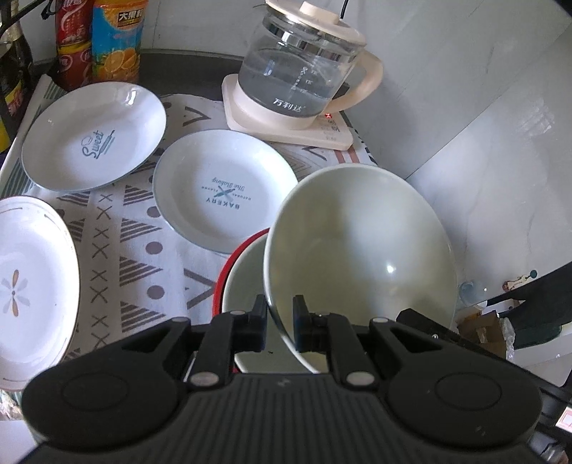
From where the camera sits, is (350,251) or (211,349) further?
(350,251)

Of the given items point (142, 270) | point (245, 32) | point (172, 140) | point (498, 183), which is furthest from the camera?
point (498, 183)

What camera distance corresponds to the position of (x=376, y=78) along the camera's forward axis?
1.116ft

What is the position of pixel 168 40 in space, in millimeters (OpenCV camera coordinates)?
(-193, -334, 325)

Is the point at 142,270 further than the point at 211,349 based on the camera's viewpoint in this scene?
Yes

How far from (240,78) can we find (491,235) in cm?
86.6

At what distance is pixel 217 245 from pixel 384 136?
0.66 metres

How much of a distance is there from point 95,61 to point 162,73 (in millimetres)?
127

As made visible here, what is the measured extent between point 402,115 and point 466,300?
547mm

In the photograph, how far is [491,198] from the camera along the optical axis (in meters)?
0.68

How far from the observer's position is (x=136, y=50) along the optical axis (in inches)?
10.59

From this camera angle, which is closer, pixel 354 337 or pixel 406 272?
pixel 354 337

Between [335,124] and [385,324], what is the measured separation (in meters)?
0.42

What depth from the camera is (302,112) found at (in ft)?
1.14

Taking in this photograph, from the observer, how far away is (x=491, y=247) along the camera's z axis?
68.9 centimetres

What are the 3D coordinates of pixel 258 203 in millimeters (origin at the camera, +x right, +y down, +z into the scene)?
(-30, -42, 322)

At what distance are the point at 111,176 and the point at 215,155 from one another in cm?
13.5

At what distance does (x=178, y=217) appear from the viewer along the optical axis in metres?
0.27

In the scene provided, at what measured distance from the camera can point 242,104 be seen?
0.35 m

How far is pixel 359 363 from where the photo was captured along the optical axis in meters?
0.07

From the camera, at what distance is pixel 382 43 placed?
41.0 cm

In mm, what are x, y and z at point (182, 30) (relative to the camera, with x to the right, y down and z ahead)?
(-166, -344, 315)

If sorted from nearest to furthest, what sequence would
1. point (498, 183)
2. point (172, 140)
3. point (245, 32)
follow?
point (172, 140), point (245, 32), point (498, 183)
